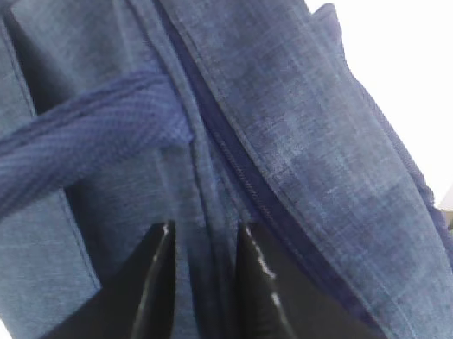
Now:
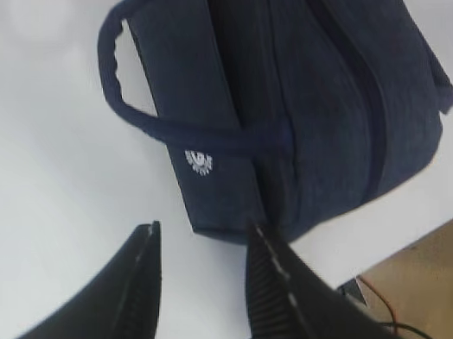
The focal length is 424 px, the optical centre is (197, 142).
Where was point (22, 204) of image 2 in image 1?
out of view
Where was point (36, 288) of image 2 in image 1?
out of view
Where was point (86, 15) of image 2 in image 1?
out of view
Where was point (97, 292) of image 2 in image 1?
on the gripper
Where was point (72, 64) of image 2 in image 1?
out of view
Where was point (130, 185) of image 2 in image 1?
out of view
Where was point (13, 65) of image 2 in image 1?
out of view
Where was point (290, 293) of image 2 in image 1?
on the gripper
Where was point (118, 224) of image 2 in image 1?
out of view
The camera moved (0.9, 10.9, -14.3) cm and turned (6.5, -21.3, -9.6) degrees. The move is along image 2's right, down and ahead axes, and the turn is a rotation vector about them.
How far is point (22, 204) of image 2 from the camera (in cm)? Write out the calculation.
Match in image 1: out of view, so can't triangulate
Depth ≈ 39.8 cm
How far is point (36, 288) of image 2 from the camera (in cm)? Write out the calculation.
Match in image 1: out of view, so can't triangulate
Depth ≈ 39.5 cm
